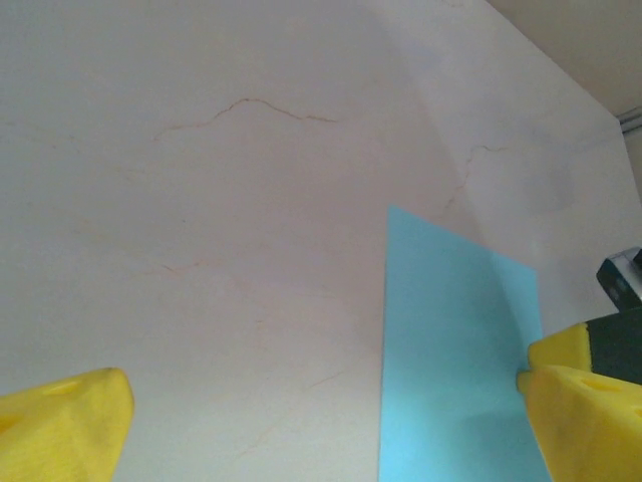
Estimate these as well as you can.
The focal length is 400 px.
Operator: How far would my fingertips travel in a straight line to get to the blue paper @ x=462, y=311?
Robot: 0.23m
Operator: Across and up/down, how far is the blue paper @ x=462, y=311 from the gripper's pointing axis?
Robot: 0.11m right / 0.11m down
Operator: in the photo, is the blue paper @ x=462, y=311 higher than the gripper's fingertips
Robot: yes
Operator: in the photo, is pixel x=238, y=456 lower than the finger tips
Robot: yes
